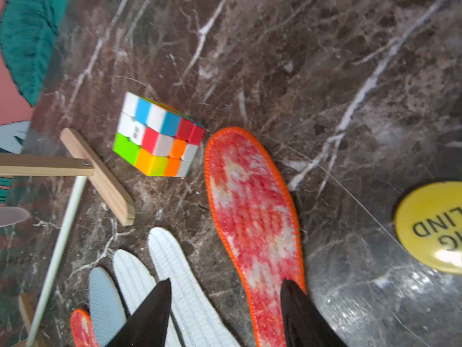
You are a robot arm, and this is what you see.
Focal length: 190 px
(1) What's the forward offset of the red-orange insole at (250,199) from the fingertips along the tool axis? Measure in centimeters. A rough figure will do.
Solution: 9
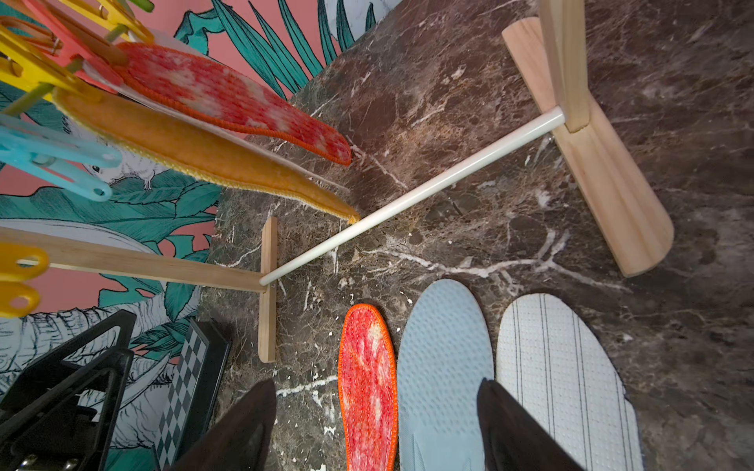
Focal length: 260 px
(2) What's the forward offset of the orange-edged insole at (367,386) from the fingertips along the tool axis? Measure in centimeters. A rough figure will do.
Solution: 11
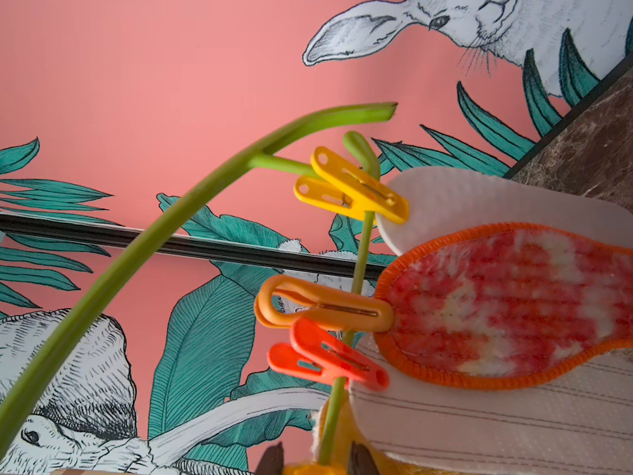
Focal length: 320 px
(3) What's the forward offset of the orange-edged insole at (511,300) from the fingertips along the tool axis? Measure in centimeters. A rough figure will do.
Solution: 7
